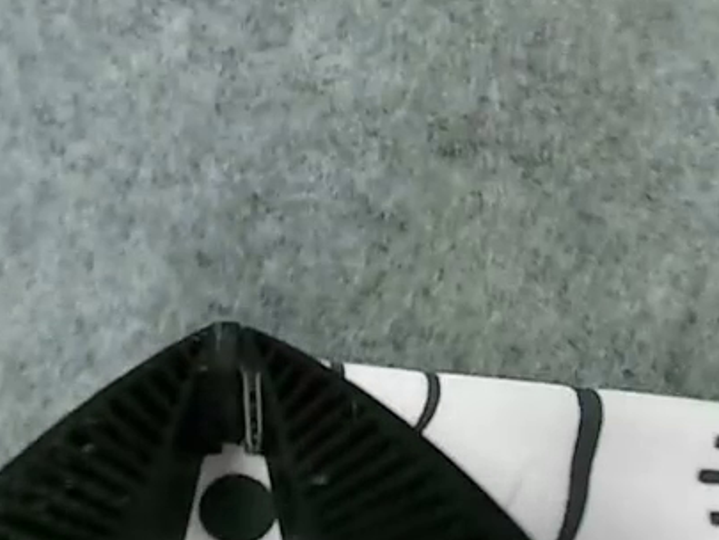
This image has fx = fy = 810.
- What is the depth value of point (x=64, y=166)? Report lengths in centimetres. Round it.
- It's about 13 cm away.
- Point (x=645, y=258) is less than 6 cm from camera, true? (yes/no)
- no
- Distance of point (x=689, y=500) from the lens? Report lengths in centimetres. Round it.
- Approximately 14 cm.
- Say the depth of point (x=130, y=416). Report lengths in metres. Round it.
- The camera is 0.11 m from point (x=130, y=416).
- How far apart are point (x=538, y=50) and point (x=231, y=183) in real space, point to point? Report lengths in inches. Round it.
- Best guess: 2 in.
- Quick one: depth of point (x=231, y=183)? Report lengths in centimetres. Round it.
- Maybe 13 cm.
